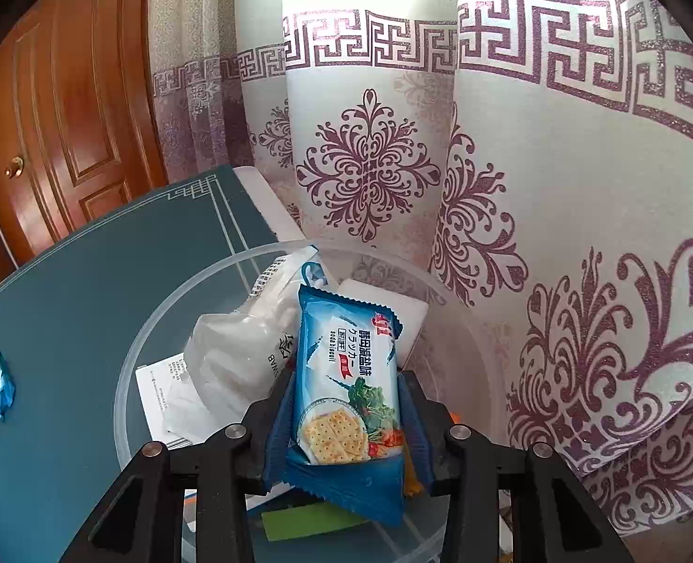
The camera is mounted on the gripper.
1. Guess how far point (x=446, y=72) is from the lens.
Approximately 17.1 centimeters.
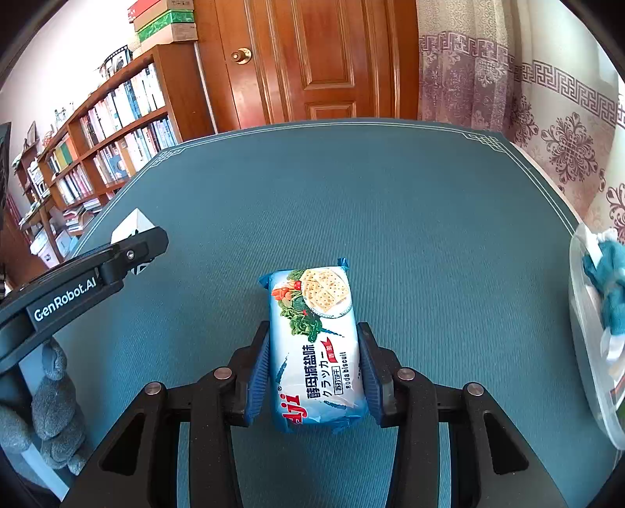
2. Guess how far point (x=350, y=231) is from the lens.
Approximately 19.2 centimeters.
